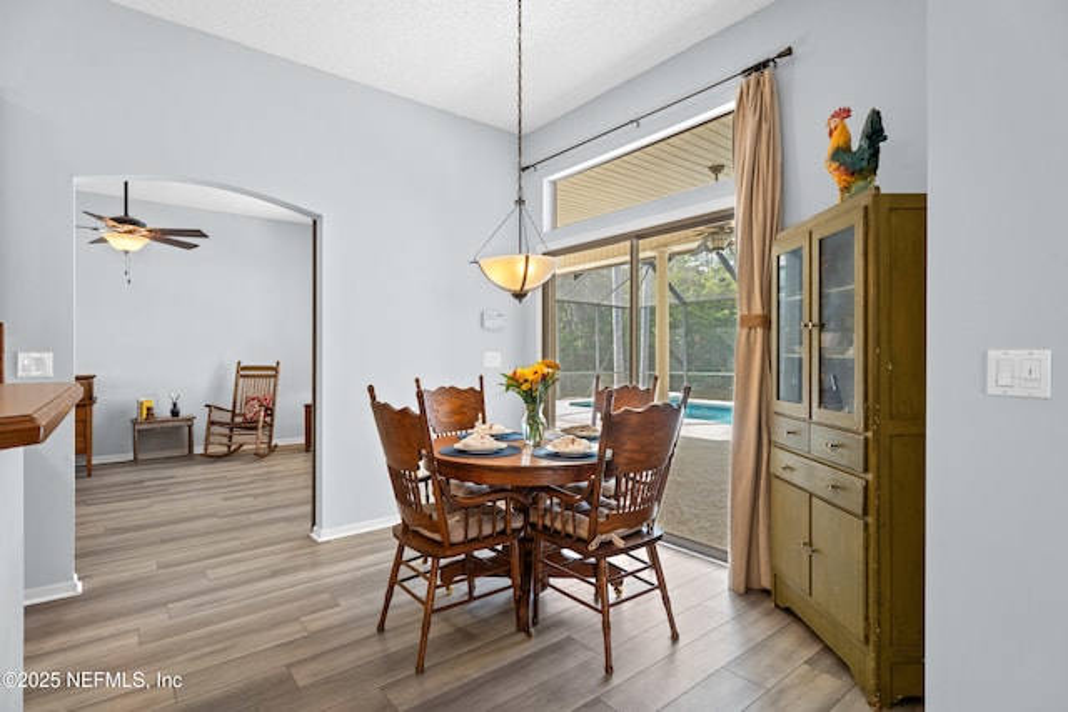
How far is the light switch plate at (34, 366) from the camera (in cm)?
274.6
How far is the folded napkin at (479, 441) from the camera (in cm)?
252.5
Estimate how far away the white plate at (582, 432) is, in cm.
294.7
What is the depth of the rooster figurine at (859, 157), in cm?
221.5
